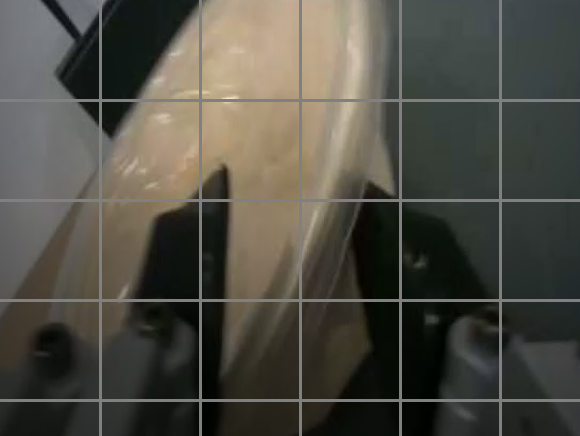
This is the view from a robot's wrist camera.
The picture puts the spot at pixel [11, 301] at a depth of 57.1 cm.
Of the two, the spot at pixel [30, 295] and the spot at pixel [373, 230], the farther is the spot at pixel [30, 295].
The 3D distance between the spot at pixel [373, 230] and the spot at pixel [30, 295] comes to 50.4 cm.
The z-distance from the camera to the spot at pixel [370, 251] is 11.8 cm.
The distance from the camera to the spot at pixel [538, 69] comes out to 18.3 cm.
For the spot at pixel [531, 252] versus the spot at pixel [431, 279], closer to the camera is the spot at pixel [431, 279].
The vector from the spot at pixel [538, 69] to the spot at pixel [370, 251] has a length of 10.2 cm.
